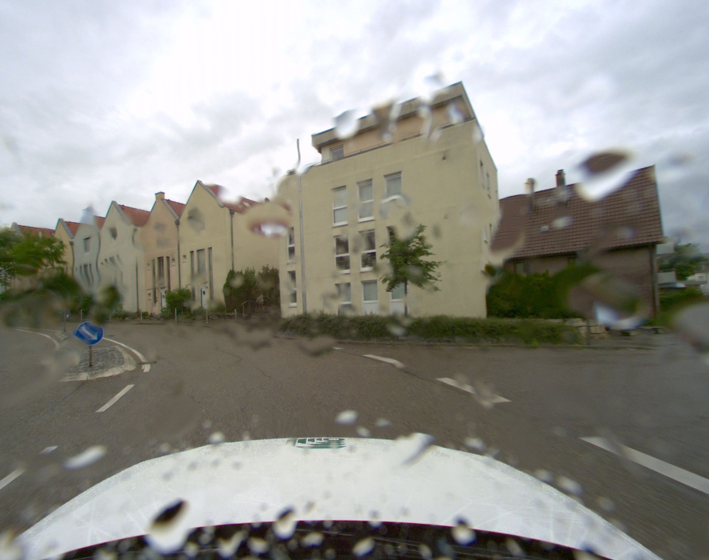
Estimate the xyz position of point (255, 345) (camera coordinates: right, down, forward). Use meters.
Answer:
(-3.38, 2.20, 11.74)

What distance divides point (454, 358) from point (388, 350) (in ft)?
6.21

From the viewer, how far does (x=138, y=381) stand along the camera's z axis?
6.89 meters

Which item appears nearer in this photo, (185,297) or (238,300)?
(238,300)

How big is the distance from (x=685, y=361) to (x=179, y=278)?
2853 cm

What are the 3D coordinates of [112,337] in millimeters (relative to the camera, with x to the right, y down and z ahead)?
(-6090, 1422, 8303)

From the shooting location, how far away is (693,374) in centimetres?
772

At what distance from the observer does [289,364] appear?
8359mm

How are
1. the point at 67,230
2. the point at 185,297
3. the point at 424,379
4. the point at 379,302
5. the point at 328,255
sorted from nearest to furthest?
the point at 424,379, the point at 379,302, the point at 328,255, the point at 185,297, the point at 67,230

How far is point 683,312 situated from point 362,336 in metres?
28.8

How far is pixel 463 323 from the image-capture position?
12405 mm

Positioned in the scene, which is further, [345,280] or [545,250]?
[545,250]

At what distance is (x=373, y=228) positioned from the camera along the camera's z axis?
66.4 feet

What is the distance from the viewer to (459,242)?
18176 mm

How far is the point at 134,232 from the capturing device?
29.7 meters

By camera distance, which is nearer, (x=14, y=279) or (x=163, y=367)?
(x=163, y=367)

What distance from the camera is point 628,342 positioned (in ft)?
50.1

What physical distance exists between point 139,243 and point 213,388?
29400mm

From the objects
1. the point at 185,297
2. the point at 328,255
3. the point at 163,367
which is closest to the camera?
the point at 163,367

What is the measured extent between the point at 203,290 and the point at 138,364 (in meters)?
19.2

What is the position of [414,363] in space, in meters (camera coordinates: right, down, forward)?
(1.25, 1.83, 8.10)

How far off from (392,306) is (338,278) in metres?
3.63

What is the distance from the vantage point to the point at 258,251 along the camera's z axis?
28658 mm
